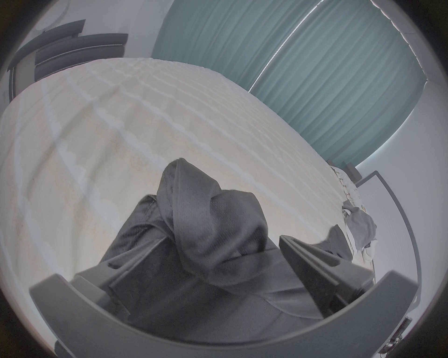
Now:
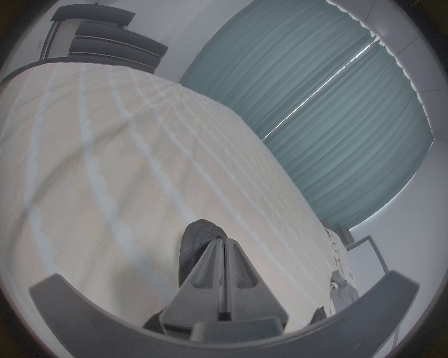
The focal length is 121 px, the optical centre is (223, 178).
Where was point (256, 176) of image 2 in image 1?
[241, 110]
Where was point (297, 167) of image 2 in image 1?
[291, 110]
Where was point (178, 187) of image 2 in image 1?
[167, 112]
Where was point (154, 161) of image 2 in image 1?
[145, 101]
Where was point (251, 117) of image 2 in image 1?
[233, 70]
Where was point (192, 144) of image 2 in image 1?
[173, 90]
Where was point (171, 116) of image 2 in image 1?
[151, 77]
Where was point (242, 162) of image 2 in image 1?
[225, 100]
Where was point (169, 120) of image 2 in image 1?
[150, 80]
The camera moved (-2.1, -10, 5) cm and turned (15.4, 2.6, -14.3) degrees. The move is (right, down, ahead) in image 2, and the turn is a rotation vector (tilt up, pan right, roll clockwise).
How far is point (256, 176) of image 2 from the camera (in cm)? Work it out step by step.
Same point in image 1: (241, 110)
Lens distortion: too large to triangulate
Depth by eye ~ 39.3 cm
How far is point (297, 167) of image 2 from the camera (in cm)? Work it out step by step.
Same point in image 1: (291, 110)
Lens distortion: too large to triangulate
Depth by eye ~ 128.2 cm
